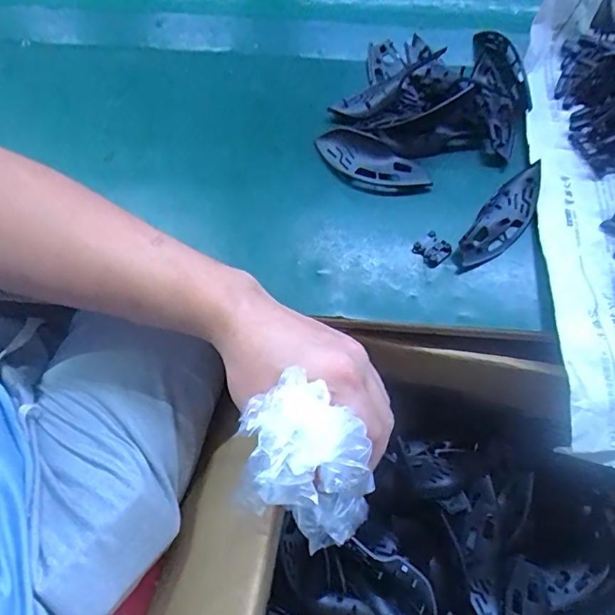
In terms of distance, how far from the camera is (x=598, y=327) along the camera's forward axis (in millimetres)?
352

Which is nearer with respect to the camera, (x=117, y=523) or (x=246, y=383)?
(x=246, y=383)

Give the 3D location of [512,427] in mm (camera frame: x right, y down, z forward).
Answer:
(203, 119, 486)

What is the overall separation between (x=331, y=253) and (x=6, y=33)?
1.388ft

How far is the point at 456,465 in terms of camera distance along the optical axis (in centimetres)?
45.2

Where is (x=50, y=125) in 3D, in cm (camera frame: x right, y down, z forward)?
(-24.5, -17.3, 46.8)

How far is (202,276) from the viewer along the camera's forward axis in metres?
0.33

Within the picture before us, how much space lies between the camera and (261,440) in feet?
0.92

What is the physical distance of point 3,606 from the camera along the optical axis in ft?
1.06

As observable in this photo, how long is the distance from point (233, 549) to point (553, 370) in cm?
27.2

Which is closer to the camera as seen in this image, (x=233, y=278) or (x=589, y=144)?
(x=233, y=278)

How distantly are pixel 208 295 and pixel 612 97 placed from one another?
396 mm

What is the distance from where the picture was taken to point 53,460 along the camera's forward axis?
0.39 meters

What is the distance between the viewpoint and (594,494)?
476 mm

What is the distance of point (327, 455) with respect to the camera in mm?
275

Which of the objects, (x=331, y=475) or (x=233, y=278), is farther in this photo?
(x=233, y=278)

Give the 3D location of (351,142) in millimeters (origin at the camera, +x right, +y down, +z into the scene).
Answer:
(37, -141, 418)

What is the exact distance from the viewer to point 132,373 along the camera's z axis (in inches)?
16.34

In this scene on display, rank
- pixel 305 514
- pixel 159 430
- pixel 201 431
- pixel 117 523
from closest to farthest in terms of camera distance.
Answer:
pixel 305 514 < pixel 117 523 < pixel 159 430 < pixel 201 431

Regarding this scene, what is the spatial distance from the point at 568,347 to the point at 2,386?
44.8 centimetres

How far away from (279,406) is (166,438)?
17.7 cm

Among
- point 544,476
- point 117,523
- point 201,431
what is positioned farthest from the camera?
point 544,476

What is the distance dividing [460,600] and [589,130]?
1.369ft
